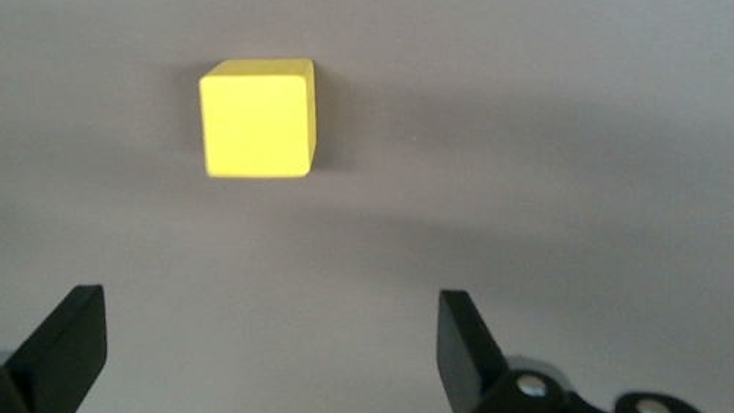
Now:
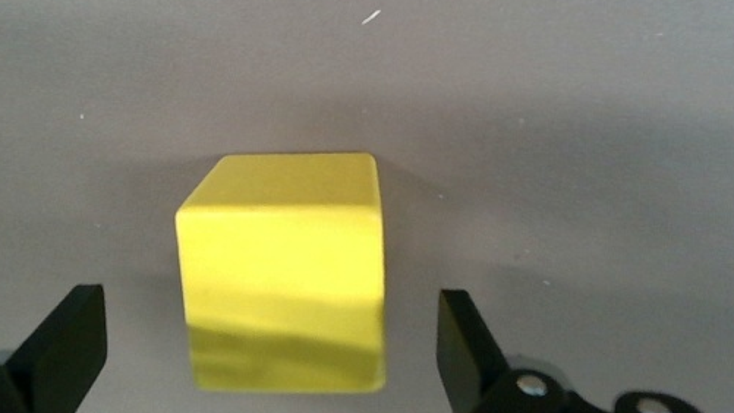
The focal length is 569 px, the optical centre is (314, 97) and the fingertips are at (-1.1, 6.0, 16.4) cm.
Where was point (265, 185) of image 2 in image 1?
[249, 67]
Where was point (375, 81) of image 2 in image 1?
[313, 16]
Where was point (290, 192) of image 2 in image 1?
[262, 72]
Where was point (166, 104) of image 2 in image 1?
[190, 28]
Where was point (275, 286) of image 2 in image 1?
[253, 124]
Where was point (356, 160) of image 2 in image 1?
[301, 60]
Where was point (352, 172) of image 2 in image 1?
[297, 63]
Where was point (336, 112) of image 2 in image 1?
[290, 34]
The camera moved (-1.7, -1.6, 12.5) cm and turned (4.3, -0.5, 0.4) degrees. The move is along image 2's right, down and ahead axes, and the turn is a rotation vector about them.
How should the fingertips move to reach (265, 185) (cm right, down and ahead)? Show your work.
In image 1: (249, 67)
Lens distortion: small
With the camera's turn undone = (249, 67) rotated by (-4.3, 0.5, -0.4) degrees = (254, 110)
Shift in y = 110 - 185 = -75 px
Pixels from centre = 110 - 97 = 13 px
Depth = (focal length · move down - pixels from centre · move ahead) / shift = (569 · (-1.6) - 13 · 12.5) / (-75) = (-910.4 - 162.5) / (-75) = -1072.9 / (-75) = 14.3 cm
Right of the camera = (x - centre x) · depth / focal length = (265 - 314) · 14.3 / 569 = -1.2 cm
Down from the camera = (y - centre y) · depth / focal length = (185 - 97) · 14.3 / 569 = 2.2 cm
From the fingertips = (right, down, depth) - fingertips = (-1.2, 2.2, 14.3) - (-1.1, 6.0, 16.4) = (-0.1, -3.8, -2.1) cm
If I closed now, would that point be between the fingertips? no
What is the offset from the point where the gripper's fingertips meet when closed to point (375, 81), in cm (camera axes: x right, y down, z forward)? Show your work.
In image 1: (313, 16)
Lens distortion: small
With the camera's turn undone = (313, 16) rotated by (-4.3, 0.5, -0.4) degrees = (318, 59)
Shift in x = 318 - 375 = -57 px
Pixels from centre = 318 - 314 = 4 px
Depth = (focal length · move right - pixels from centre · move ahead) / shift = (569 · (-1.7) - 4 · 12.5) / (-57) = (-967.3 - 50) / (-57) = -1017.3 / (-57) = 17.8 cm
Right of the camera = (x - centre x) · depth / focal length = (375 - 314) · 17.8 / 569 = 1.9 cm
Down from the camera = (y - centre y) · depth / focal length = (81 - 97) · 17.8 / 569 = -0.5 cm
From the fingertips = (right, down, depth) - fingertips = (1.9, -0.5, 17.8) - (-1.1, 6.0, 16.4) = (3.0, -6.5, 1.4) cm
If I closed now, would that point be between the fingertips? no
